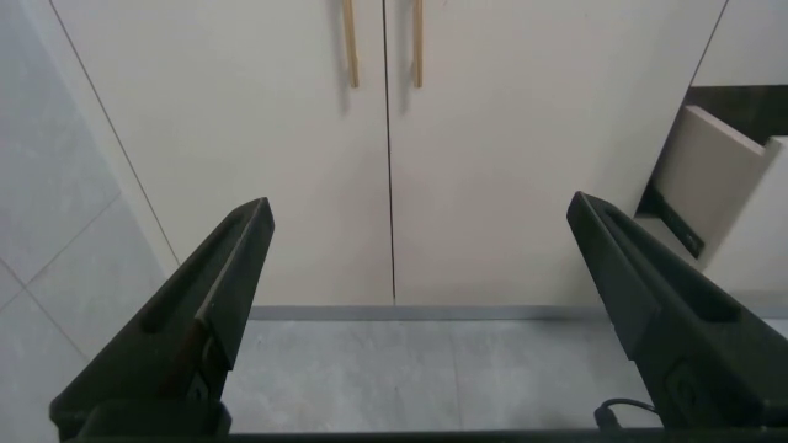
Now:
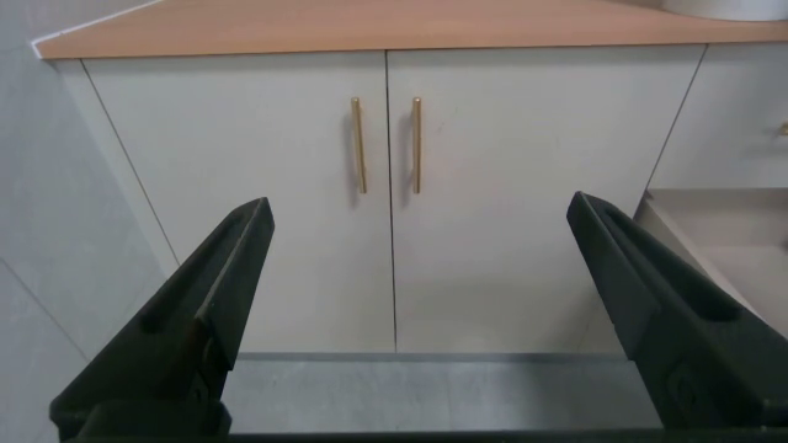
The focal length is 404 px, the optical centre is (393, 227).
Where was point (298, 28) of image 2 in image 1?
out of view
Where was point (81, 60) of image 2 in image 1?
out of view
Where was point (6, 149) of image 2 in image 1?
out of view
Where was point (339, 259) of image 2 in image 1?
[328, 183]
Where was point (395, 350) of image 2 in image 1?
[394, 303]
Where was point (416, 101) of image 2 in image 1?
out of view
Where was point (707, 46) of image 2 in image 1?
out of view
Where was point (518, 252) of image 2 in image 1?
[536, 174]
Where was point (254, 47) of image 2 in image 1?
out of view
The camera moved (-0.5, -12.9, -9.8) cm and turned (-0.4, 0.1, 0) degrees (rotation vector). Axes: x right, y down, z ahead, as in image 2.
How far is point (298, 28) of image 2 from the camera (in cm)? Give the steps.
Match in image 1: out of view, so can't triangulate
Estimated depth ≈ 52.8 cm
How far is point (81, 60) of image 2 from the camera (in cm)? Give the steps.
Match in image 1: out of view, so can't triangulate
Estimated depth ≈ 51.9 cm
